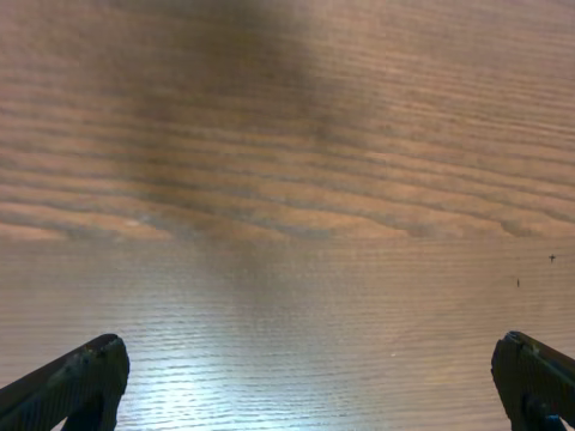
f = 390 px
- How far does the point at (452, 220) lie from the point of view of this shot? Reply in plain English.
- The point at (452, 220) sits 28.3 centimeters from the camera.
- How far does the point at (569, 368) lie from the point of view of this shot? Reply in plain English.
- The point at (569, 368) sits 7.1 centimeters from the camera.
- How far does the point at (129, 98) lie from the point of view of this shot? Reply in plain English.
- The point at (129, 98) sits 24.5 centimeters from the camera.
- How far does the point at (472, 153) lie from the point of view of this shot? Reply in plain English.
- The point at (472, 153) sits 28.9 centimeters from the camera.
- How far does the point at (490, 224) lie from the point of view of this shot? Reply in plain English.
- The point at (490, 224) sits 28.9 centimeters from the camera.
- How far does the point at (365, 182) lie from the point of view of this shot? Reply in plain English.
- The point at (365, 182) sits 27.2 centimeters from the camera.
